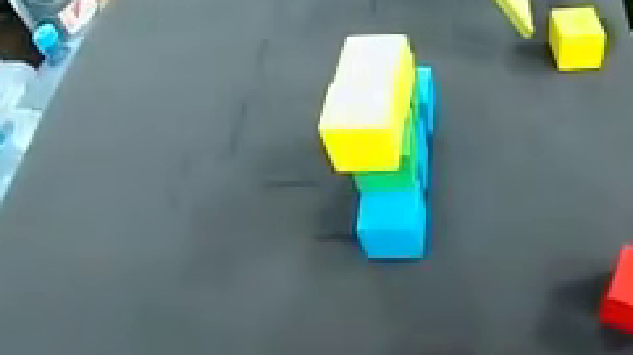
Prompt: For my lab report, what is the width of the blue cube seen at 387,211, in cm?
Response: 3.2 cm.

